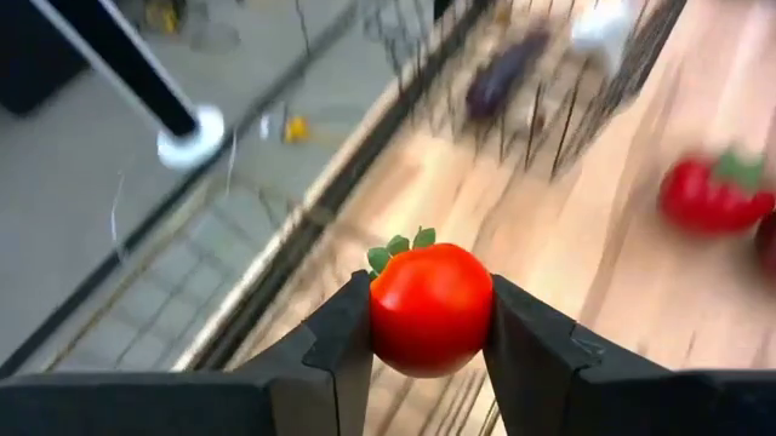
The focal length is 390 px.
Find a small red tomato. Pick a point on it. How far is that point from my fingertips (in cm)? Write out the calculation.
Where the fingertips would meet: at (427, 290), depth ≈ 11.0 cm
Small red tomato: at (429, 305), depth ≈ 8.5 cm
Forward = object depth - fingertip depth = 8.5 - 11.0 = -2.5 cm
Right of the fingertips ≈ -0.2 cm
Down from the fingertips ≈ -0.1 cm
Total distance = sqrt(forward^2 + right^2 + down^2) = sqrt((-2.5)^2 + (-0.2)^2 + (-0.1)^2) = 2.5 cm
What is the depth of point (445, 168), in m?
0.39
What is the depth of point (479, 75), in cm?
39.0
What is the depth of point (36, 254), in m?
1.50
